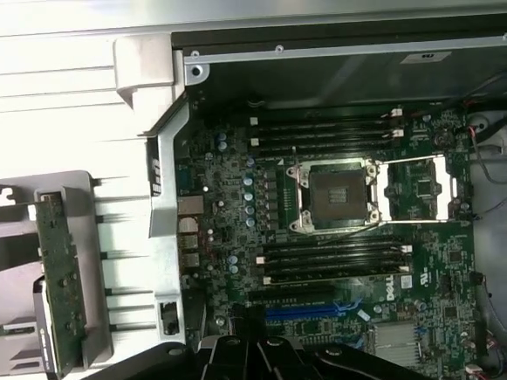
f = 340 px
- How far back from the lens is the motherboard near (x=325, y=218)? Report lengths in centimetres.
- It's roughly 35.3 cm from the lens.
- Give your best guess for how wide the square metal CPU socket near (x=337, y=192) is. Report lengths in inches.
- Probably around 2.3 in.
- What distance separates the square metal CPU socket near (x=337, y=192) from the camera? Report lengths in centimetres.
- The square metal CPU socket near (x=337, y=192) sits about 35.2 cm away.
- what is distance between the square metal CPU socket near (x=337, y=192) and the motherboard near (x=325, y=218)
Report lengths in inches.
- Roughly 1.2 in.
